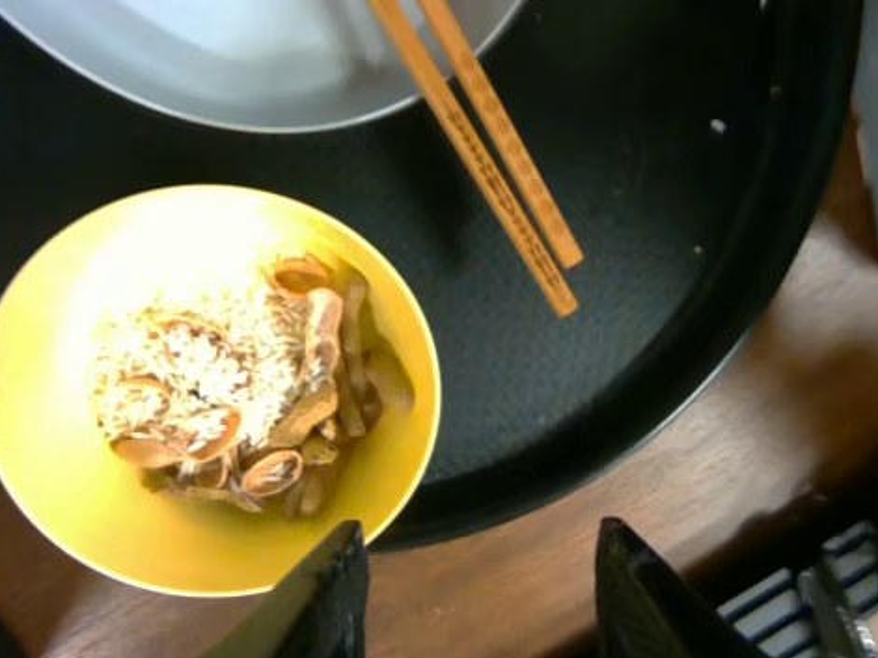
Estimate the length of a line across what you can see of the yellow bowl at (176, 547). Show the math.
Real size ≈ 12.2 cm
Edge pixels: (4, 485), (407, 291)
Apparent size = √((407 − 4)² + (485 − 291)²) = 447 px
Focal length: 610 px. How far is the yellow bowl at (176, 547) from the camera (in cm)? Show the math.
Depth = focal length × real size ÷ apparent size = 610 × 12.2 ÷ 447 = 16.6 cm
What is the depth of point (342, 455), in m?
0.209
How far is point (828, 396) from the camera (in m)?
0.291
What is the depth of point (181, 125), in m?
0.194
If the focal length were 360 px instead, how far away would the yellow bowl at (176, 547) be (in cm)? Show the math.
Depth = focal length × real size ÷ apparent size = 360 × 12.2 ÷ 447 = 9.8 cm
